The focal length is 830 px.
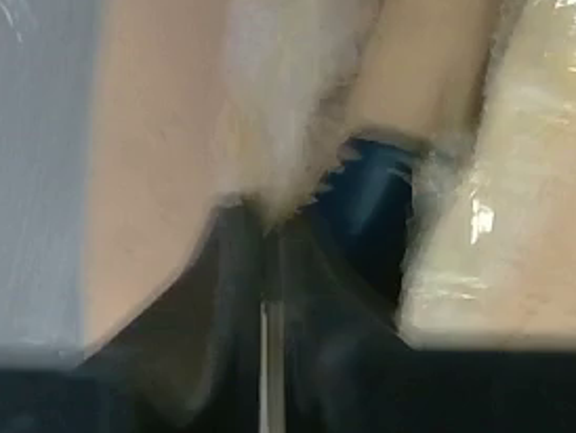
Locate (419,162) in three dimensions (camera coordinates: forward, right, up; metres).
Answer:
(0.182, 0.029, 0.012)

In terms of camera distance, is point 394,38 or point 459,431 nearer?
point 459,431

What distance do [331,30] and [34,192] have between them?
29.5cm

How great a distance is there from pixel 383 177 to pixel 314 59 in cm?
7.2

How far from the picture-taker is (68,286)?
41.9cm

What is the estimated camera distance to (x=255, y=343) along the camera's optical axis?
9.0cm

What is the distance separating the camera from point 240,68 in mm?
136

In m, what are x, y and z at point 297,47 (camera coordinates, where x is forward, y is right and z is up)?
(0.125, 0.001, 0.026)

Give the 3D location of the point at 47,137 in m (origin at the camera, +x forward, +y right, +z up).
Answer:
(0.367, -0.108, 0.036)

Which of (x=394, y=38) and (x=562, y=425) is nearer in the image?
(x=562, y=425)

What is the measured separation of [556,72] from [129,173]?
0.094 metres

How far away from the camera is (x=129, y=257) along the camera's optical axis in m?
0.205

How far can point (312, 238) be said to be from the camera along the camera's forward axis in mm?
124

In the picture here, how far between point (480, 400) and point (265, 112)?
102 millimetres

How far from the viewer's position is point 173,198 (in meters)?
0.180

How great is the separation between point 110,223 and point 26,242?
0.734 ft

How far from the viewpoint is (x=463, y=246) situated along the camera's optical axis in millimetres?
189

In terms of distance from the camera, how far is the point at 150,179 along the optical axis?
18.2cm

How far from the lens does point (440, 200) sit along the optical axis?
0.185 meters

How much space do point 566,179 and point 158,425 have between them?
0.146 m
